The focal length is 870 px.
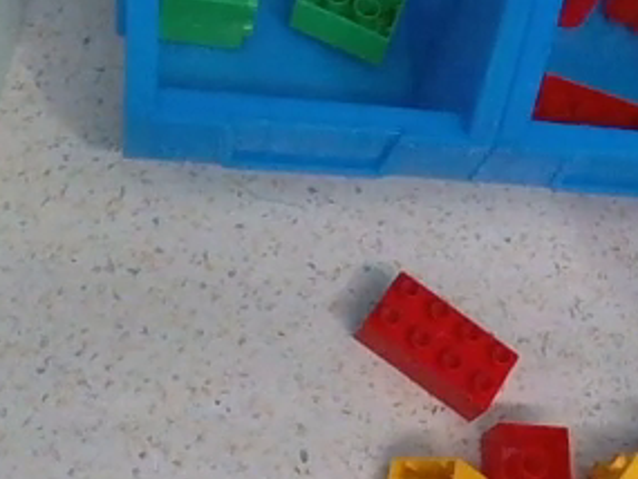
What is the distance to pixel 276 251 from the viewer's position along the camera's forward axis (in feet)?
1.283

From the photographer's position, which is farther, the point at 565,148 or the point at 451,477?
the point at 565,148

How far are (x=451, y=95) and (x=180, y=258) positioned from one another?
138 millimetres

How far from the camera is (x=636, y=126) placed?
0.438 m

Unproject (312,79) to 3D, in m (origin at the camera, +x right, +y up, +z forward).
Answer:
(-0.003, 0.076, 0.432)

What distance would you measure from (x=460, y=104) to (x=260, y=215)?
0.101 meters

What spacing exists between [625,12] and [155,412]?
1.106 feet

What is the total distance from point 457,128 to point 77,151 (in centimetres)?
16.6

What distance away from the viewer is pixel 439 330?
0.368 metres

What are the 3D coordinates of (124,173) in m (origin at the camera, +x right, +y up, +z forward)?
(-0.085, 0.028, 0.392)

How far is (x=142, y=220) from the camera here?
38.4 cm

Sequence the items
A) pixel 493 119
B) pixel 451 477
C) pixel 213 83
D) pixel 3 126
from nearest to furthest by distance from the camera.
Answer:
1. pixel 451 477
2. pixel 493 119
3. pixel 3 126
4. pixel 213 83

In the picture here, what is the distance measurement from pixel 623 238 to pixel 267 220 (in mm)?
181

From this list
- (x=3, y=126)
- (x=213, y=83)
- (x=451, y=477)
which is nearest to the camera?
(x=451, y=477)

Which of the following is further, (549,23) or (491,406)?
(491,406)

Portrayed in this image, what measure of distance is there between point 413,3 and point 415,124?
0.354 ft

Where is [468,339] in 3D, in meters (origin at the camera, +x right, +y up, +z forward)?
(0.064, -0.043, 0.368)

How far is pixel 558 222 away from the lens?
0.431 m

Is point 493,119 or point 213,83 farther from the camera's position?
point 213,83

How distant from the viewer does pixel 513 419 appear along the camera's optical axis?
0.379 meters

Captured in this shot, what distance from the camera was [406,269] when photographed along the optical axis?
40.1 centimetres

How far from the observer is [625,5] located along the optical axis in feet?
1.593

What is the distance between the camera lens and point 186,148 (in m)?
0.364
